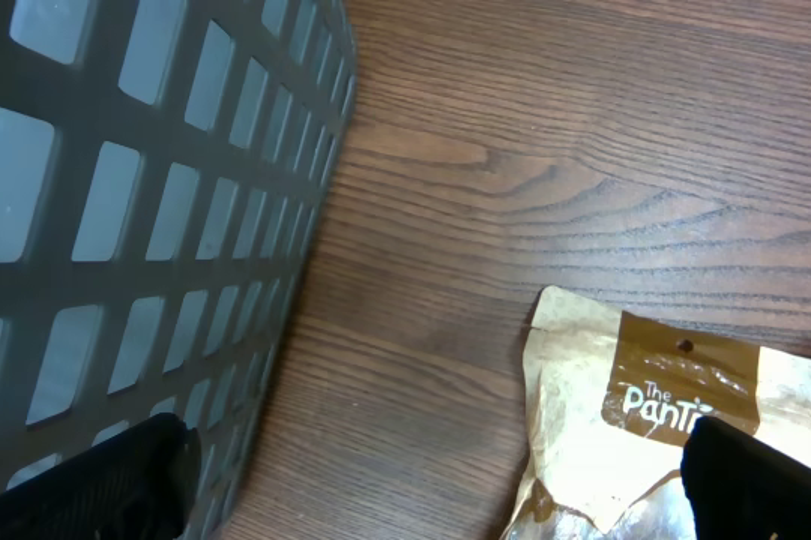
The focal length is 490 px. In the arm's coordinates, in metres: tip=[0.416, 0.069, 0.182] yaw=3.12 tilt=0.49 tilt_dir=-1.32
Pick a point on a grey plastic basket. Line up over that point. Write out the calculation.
Grey plastic basket: at (147, 114)
Where the gripper would land: (469, 336)
Gap right in the picture ≈ -0.073 m
Gap up in the picture ≈ 0.073 m
Picture right, in the arm's axes = (cos(yaw), sin(yaw)) = (cos(3.12), sin(3.12)) = (-1.000, 0.022)
Picture up, in the arm's axes = (-sin(yaw), cos(yaw)) = (-0.022, -1.000)
Move = gap right * picture right + gap up * picture up = -0.073 * (-1.000, 0.022) + 0.073 * (-0.022, -1.000) = (0.071, -0.075) m
Goal = tip + move = (0.416, 0.069) + (0.071, -0.075) = (0.487, -0.006) m
Distance to move = sqrt(0.071^2 + (-0.075)^2) = 0.103 m
Lined up to begin with (within 0.02 m)? 0.103 >= 0.02, so no
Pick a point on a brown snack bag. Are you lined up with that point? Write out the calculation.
Brown snack bag: at (628, 375)
Where the gripper would land: (469, 336)
Gap right in the picture ≈ 0.080 m
Gap up in the picture ≈ -0.013 m
Picture right, in the arm's axes = (cos(yaw), sin(yaw)) = (cos(3.12), sin(3.12)) = (-1.000, 0.022)
Picture up, in the arm's axes = (-sin(yaw), cos(yaw)) = (-0.022, -1.000)
Move = gap right * picture right + gap up * picture up = 0.080 * (-1.000, 0.022) + (-0.013) * (-0.022, -1.000) = (-0.080, 0.015) m
Goal = tip + move = (0.416, 0.069) + (-0.080, 0.015) = (0.336, 0.084) m
Distance to move = sqrt((-0.080)^2 + 0.015^2) = 0.081 m
Lined up (within 0.02 m)? 0.081 >= 0.02, so no
